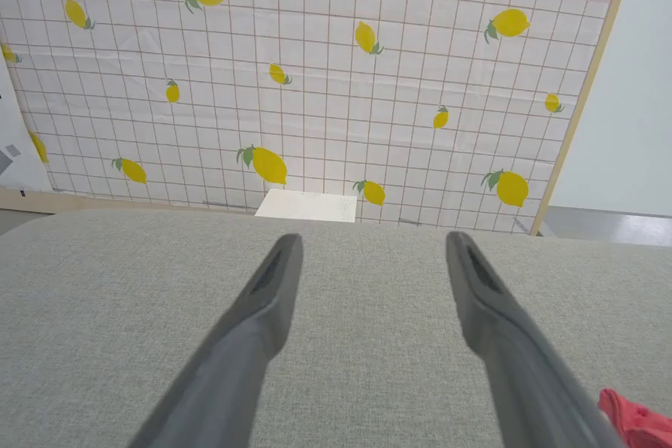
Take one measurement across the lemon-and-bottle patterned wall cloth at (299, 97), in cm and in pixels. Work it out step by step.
Actual size: about 127.6 cm
Edges: (18, 97), (579, 97)
Size in pixels = 579 - 18 = 561 px
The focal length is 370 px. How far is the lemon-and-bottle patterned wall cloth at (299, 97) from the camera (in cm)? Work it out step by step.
Depth = focal length * actual size / size in pixels = 370 * 127.6 / 561 = 84.2 cm
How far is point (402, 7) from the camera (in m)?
0.721
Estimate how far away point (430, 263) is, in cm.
34.6
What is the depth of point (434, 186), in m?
0.915
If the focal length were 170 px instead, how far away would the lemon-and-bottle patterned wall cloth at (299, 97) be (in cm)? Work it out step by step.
Depth = focal length * actual size / size in pixels = 170 * 127.6 / 561 = 38.7 cm
